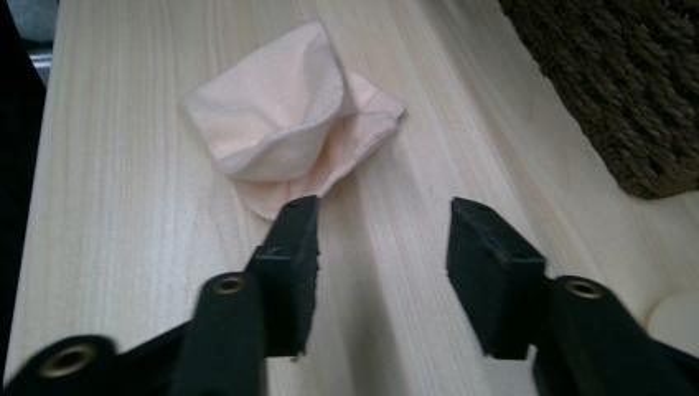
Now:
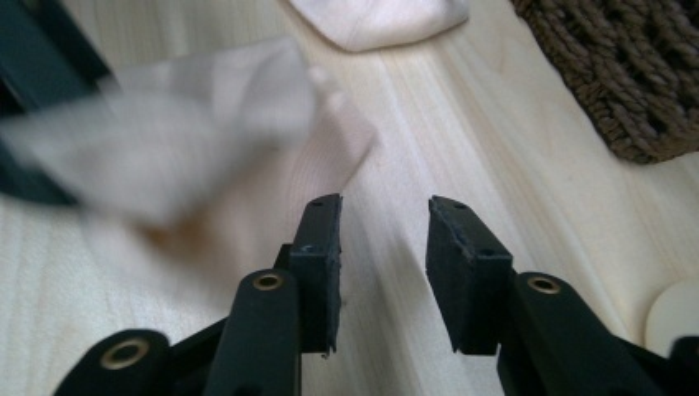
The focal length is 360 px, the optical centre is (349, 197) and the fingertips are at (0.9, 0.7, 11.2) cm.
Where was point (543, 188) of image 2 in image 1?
[563, 215]
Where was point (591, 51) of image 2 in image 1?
[603, 108]
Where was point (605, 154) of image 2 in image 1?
[617, 190]
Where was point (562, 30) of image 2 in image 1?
[580, 90]
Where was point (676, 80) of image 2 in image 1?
[669, 134]
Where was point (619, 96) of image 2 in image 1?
[626, 144]
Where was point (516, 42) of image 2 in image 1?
[542, 96]
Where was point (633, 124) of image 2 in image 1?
[638, 167]
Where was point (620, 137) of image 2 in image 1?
[628, 177]
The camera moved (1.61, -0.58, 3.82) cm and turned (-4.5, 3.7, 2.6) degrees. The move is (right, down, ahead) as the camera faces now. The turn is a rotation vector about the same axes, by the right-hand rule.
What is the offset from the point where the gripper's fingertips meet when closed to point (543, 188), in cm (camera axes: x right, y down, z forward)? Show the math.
In image 1: (563, 215)
Lens distortion: small
Without the rotation = (563, 215) rotated by (4.5, -3.7, -2.6) degrees = (533, 178)
Parallax in x = 533 - 543 = -10 px
Pixels from centre = 533 - 349 = 184 px
Depth = (focal length × move right - pixels from centre × move ahead) / parallax = (360 × 1.61 - 184 × 3.82) / (-10) = (579.6 - 702.88) / (-10) = -123.28 / (-10) = 12.3 cm
Right of the camera = (x - centre x) × depth / focal length = (543 - 349) × 12.3 / 360 = 6.6 cm
Down from the camera = (y - centre y) × depth / focal length = (188 - 197) × 12.3 / 360 = -0.3 cm
Offset = (right, down, depth) - fingertips = (6.6, -0.3, 12.3) - (0.9, 0.7, 11.2) = (5.7, -1.0, 1.1) cm
Would the fingertips close on that exact spot? no
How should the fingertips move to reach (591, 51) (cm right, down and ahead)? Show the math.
In image 1: (603, 108)
Lens distortion: small
Without the rotation = (603, 108) rotated by (4.5, -3.7, -2.6) degrees = (570, 71)
Parallax in x = 570 - 591 = -21 px
Pixels from centre = 570 - 349 = 221 px
Depth = (focal length × move right - pixels from centre × move ahead) / parallax = (360 × 1.61 - 221 × 3.82) / (-21) = (579.6 - 844.22) / (-21) = -264.62 / (-21) = 12.6 cm
Right of the camera ≈ 8.6 cm
Down from the camera ≈ -5.2 cm
Offset = (right, down, depth) - fingertips = (8.6, -5.2, 12.6) - (0.9, 0.7, 11.2) = (7.7, -5.9, 1.4) cm
Would the fingertips close on that exact spot? no
